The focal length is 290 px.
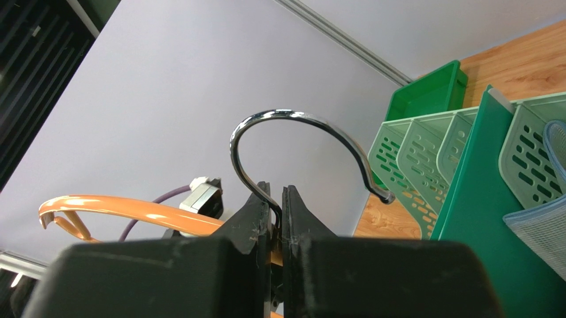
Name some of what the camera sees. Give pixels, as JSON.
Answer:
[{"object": "hanger", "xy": [132, 209]}]

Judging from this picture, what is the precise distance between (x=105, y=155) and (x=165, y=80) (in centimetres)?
26.9

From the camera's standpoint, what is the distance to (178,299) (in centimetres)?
3.0

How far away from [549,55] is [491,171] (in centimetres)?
52.6

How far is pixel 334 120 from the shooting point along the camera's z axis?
3.256ft

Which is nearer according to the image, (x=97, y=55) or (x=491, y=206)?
(x=491, y=206)

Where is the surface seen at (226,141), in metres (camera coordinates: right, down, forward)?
(-0.162, -0.049, 0.881)

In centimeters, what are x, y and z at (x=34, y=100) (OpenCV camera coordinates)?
(-211.5, -49.4, 243.7)

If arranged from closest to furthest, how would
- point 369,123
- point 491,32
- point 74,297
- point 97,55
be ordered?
point 74,297, point 491,32, point 97,55, point 369,123

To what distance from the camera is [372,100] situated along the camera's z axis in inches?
40.97

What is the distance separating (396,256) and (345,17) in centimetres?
101.5

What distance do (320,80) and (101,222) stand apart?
0.798 m

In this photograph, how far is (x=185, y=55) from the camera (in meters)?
0.851

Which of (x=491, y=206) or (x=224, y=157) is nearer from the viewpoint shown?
(x=491, y=206)

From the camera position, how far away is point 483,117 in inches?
11.43

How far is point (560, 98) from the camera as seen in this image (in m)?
0.281

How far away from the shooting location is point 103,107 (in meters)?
0.781

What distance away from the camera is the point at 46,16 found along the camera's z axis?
216.6cm
